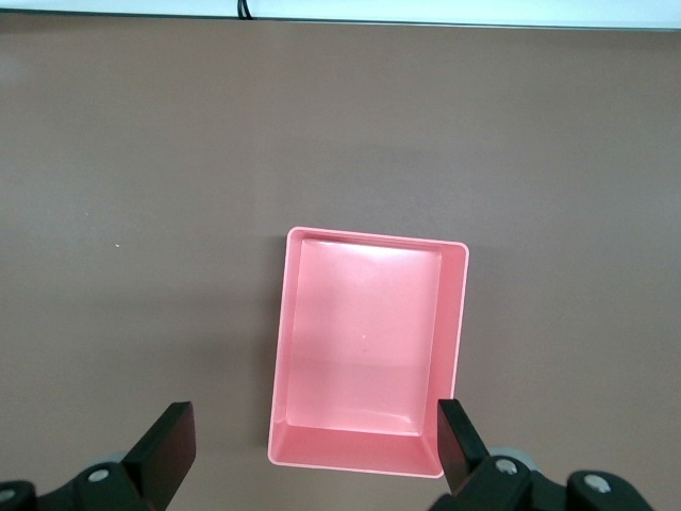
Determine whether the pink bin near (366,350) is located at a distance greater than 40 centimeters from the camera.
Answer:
yes
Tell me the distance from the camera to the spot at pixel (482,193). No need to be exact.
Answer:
around 64 centimeters
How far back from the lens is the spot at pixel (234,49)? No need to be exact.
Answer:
around 63 centimeters
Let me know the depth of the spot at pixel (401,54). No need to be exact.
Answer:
around 63 centimeters
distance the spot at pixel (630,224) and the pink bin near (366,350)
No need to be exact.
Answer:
around 46 centimeters
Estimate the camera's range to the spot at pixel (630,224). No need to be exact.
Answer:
around 64 centimeters
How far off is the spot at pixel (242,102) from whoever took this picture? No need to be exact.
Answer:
around 63 centimeters
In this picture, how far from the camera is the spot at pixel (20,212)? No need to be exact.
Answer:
around 63 centimeters
